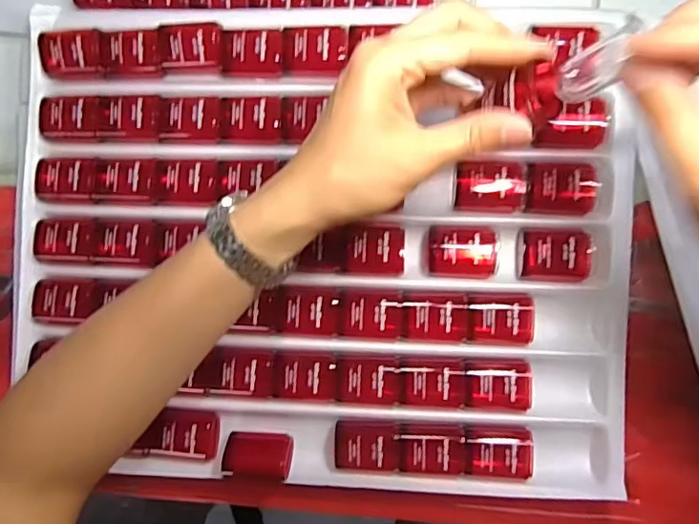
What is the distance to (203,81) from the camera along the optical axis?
0.36 meters

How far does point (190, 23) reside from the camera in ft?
1.15

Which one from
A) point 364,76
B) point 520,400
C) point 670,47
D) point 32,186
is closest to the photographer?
point 670,47

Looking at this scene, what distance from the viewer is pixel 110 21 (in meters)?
0.37

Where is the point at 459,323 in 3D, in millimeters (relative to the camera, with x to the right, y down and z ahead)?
(68, 38, 332)

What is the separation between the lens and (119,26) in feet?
1.20

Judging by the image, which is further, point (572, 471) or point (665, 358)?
point (665, 358)

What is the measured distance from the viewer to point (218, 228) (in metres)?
0.25

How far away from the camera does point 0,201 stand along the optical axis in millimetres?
418

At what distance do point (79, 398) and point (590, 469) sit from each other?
11.74 inches

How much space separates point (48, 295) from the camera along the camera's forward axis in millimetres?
357

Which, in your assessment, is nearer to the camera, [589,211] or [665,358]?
[589,211]

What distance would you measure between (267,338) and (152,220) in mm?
107

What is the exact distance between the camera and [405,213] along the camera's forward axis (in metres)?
0.35

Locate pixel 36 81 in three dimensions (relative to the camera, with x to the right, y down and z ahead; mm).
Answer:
(-212, -122, 367)

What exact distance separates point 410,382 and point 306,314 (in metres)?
0.08

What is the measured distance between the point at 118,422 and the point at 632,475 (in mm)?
333

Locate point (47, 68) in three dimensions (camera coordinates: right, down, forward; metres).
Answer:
(-0.204, -0.131, 0.364)

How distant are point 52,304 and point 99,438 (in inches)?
5.19

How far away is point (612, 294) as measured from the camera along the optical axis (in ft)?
1.09

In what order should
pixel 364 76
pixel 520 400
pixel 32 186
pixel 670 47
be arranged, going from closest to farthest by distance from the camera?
1. pixel 670 47
2. pixel 364 76
3. pixel 520 400
4. pixel 32 186

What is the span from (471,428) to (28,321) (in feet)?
0.99

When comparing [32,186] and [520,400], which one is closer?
[520,400]
